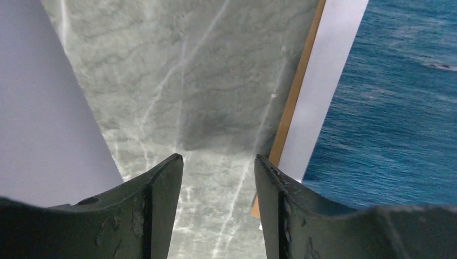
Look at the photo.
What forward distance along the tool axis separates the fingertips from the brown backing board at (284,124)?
0.8 cm
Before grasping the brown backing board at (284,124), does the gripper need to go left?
No
